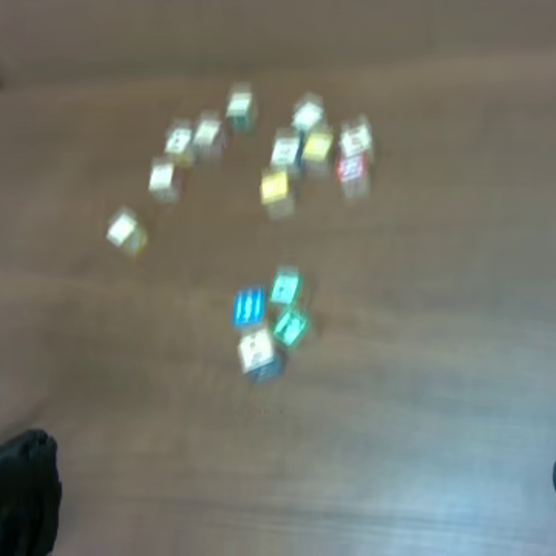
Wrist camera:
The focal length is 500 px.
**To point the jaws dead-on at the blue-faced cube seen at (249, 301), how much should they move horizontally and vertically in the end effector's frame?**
left 70 mm, then down 156 mm

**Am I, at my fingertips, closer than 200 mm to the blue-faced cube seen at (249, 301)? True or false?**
false

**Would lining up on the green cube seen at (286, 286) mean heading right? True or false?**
false

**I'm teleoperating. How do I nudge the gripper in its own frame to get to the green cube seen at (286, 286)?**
left 33 mm, then down 141 mm, then forward 368 mm

